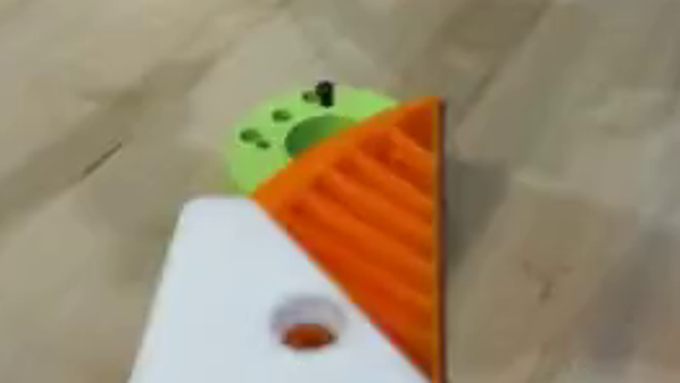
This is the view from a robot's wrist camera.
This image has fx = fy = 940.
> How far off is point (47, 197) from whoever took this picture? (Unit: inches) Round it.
17 in
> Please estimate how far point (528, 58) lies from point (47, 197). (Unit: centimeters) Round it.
25 cm
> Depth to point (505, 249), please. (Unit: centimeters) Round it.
40 cm
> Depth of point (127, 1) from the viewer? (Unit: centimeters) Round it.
56 cm
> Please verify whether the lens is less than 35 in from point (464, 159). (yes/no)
yes
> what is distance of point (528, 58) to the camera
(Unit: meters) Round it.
0.50 m
